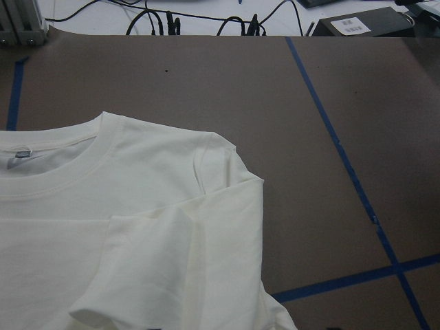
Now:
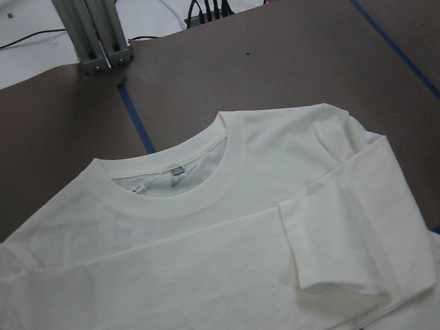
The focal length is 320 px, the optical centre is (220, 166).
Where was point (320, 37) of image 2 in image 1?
[244, 75]
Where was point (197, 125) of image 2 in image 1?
[73, 118]
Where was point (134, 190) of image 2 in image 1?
out of view
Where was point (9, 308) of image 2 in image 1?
out of view
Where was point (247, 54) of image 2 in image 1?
[163, 71]
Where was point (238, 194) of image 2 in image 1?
[74, 194]
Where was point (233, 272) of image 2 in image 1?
[17, 274]
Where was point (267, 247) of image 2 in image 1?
[72, 258]
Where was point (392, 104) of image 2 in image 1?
[290, 155]
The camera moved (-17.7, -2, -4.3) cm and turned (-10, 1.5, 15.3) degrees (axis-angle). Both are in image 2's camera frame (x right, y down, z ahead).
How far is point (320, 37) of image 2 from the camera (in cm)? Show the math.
In image 1: (244, 75)
Lens distortion: small
Corrected for the turn = (244, 75) rotated by (10, -1.5, -15.3) degrees = (203, 9)
Shift in x = 203 − 320 = -117 px
Pixels from centre = 203 − 220 = -17 px
Depth = (focal length × move right − pixels from centre × move ahead) ÷ shift = (320 × (-17.7) − (-17) × (-4.3)) ÷ (-117) = (-5664 − 73.1) ÷ (-117) = -5737.1 ÷ (-117) = 49.0 cm
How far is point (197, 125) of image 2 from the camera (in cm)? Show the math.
In image 1: (73, 118)
Lens distortion: small
Corrected for the turn = (73, 118) rotated by (10, -1.5, -15.3) degrees = (43, 103)
Shift in x = 43 − 197 = -154 px
Pixels from centre = 43 − 220 = -177 px
Depth = (focal length × move right − pixels from centre × move ahead) ÷ shift = (320 × (-17.7) − (-177) × (-4.3)) ÷ (-154) = (-5664 − 761.1) ÷ (-154) = -6425.1 ÷ (-154) = 41.7 cm
